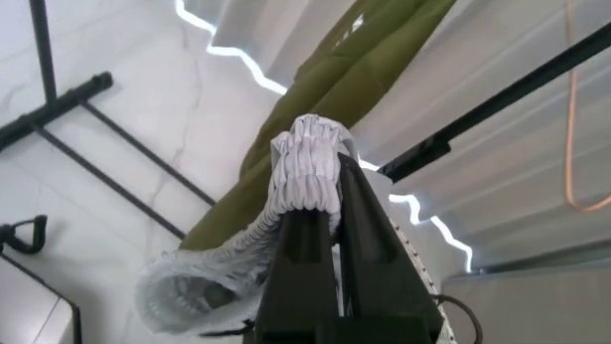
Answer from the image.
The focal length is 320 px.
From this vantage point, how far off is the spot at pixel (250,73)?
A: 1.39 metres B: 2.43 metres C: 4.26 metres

A: 1.39 metres

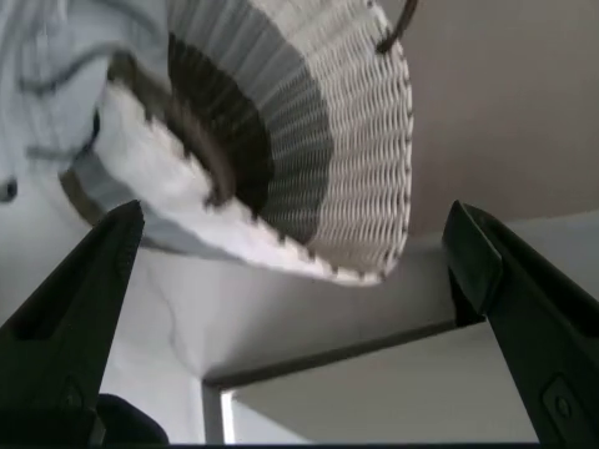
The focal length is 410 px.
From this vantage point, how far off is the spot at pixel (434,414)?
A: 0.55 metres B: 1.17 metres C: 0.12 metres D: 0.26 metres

A: 0.55 metres

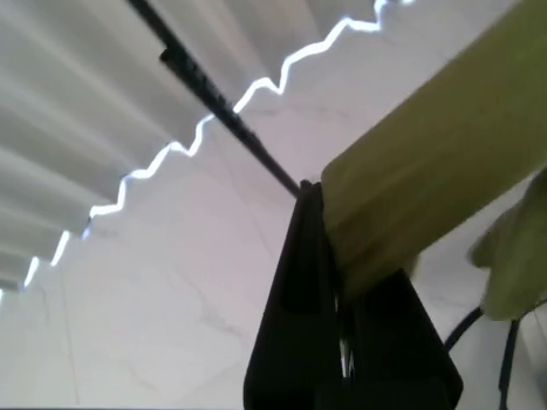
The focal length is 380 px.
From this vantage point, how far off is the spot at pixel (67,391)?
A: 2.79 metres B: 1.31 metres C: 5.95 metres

B: 1.31 metres

